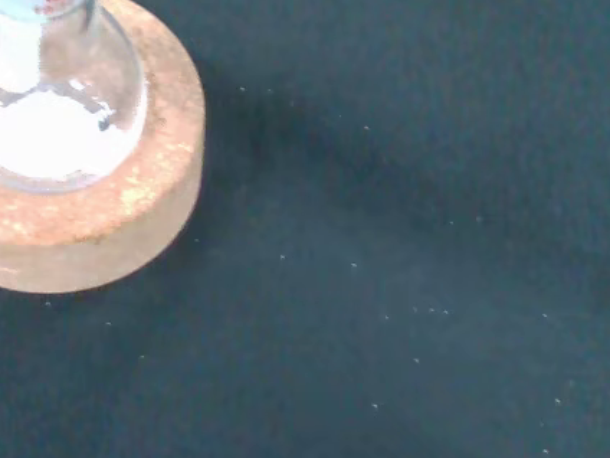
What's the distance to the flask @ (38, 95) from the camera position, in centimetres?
It's 20.3 centimetres away.
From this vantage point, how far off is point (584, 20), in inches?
It's 11.9 inches away.
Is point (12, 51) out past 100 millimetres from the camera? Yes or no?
Yes
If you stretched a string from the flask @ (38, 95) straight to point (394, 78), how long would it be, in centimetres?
~11.8 centimetres
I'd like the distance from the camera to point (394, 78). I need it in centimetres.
Close to 27.8 centimetres.
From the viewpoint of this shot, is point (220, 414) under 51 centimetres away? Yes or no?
Yes
